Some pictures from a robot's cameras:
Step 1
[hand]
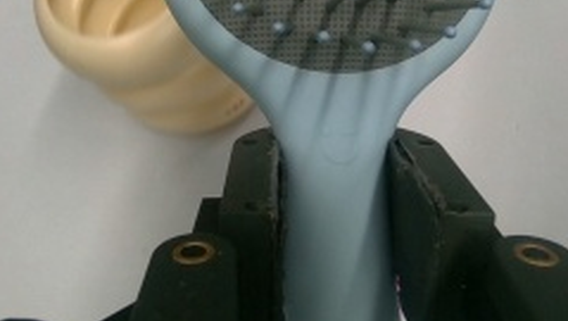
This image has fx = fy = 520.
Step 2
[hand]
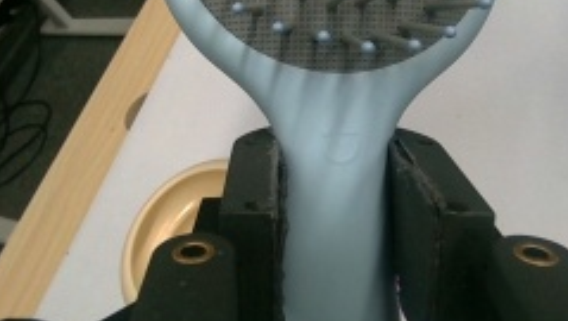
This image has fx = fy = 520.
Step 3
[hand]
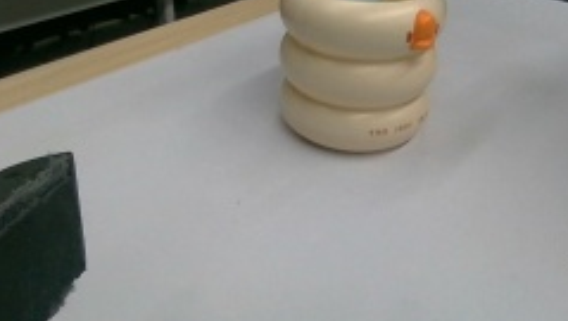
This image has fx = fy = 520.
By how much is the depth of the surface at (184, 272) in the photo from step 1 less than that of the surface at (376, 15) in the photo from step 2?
24 mm

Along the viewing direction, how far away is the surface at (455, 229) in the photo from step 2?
About 71 mm

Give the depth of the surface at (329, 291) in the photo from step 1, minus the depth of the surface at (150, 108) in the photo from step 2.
-380 mm

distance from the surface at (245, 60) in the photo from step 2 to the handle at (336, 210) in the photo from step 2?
About 31 mm

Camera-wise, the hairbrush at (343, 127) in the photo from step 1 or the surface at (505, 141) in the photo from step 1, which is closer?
The hairbrush at (343, 127) in the photo from step 1

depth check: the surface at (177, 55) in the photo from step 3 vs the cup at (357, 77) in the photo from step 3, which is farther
The surface at (177, 55) in the photo from step 3

